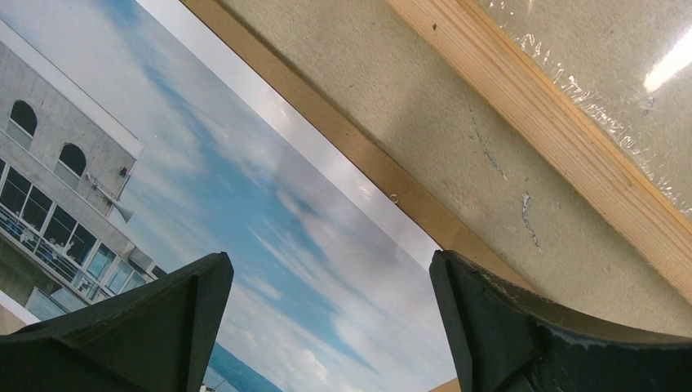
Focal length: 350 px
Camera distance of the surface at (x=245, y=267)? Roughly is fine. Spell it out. Two hundred five millimetres
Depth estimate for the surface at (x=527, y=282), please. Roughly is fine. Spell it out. One hundred sixty-six millimetres
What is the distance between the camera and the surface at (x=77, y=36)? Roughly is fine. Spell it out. One hundred seventy-two millimetres
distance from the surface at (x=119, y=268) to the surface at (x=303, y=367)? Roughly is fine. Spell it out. One hundred forty millimetres
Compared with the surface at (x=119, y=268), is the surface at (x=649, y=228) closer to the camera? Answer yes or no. Yes
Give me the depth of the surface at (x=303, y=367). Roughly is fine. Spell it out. Two hundred twenty-seven millimetres
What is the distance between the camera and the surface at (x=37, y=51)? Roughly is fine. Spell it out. One hundred eighty-two millimetres
